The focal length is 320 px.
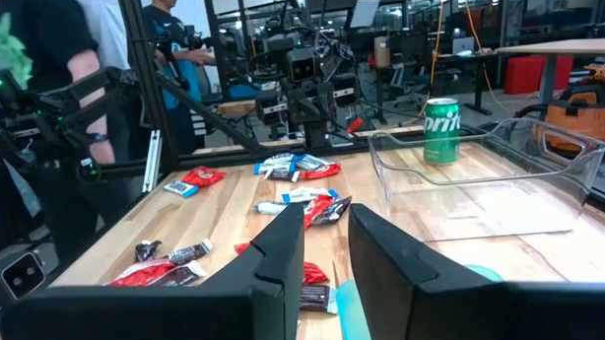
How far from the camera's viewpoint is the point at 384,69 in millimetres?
3681

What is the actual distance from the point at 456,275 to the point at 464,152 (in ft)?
2.244

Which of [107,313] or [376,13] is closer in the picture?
[107,313]

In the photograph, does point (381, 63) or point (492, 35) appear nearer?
point (381, 63)

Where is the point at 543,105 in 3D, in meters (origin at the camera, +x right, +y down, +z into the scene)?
(2.154, -0.573, 2.819)

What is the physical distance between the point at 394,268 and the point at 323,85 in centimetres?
51.4

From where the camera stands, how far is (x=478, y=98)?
4.058 metres

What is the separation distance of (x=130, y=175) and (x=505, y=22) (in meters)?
4.901

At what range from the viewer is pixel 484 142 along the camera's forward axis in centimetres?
64.7

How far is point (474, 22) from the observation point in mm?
4033

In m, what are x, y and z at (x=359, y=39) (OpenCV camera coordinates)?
(0.647, -1.485, 3.624)

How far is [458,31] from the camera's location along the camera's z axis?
12.981 ft

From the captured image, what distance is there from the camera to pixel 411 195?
381 millimetres

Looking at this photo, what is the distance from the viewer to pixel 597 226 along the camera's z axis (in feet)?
1.269

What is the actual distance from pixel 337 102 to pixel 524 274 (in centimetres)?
39.6

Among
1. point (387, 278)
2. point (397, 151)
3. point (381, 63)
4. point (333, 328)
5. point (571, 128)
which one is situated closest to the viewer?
point (387, 278)

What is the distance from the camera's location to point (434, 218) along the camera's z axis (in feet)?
1.283

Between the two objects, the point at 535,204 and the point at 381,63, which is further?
the point at 381,63

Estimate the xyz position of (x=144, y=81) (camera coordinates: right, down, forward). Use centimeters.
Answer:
(-34.5, -19.4, 69.4)

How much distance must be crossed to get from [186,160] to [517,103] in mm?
4289

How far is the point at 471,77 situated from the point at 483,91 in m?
0.381

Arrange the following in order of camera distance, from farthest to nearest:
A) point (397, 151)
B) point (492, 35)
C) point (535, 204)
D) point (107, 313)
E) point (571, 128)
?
point (492, 35)
point (571, 128)
point (397, 151)
point (535, 204)
point (107, 313)

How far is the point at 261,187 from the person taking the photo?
24.54 inches
